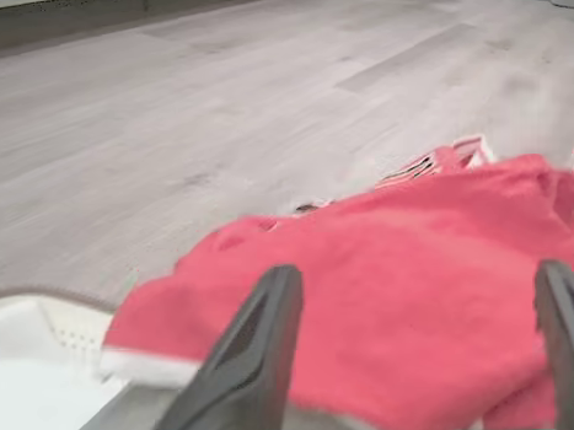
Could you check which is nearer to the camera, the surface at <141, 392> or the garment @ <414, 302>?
The garment @ <414, 302>
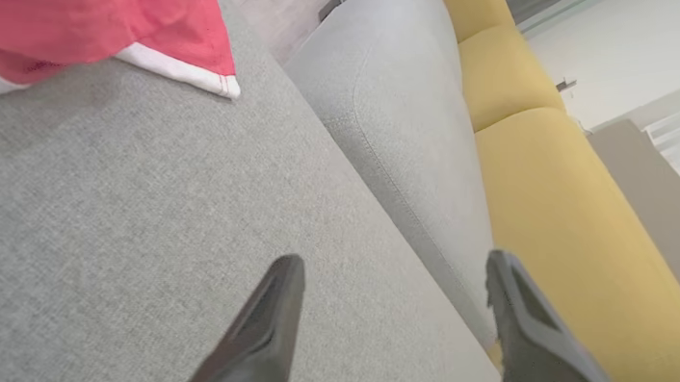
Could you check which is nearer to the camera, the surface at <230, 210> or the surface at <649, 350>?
The surface at <230, 210>
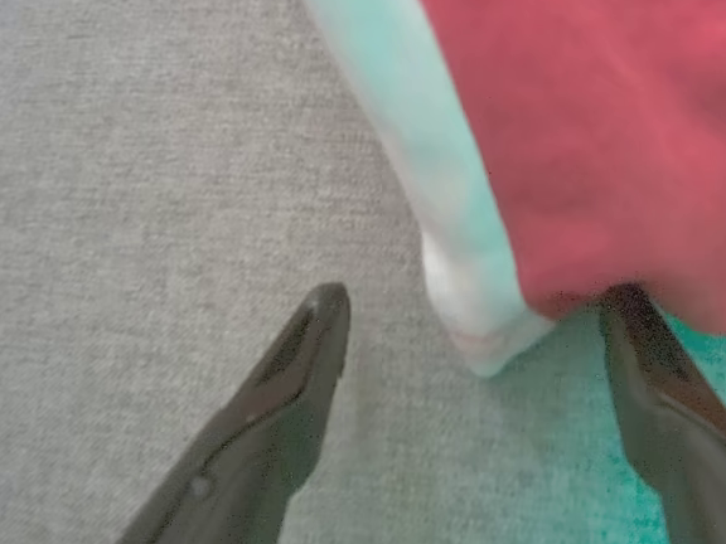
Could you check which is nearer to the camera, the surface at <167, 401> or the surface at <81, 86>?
The surface at <167, 401>
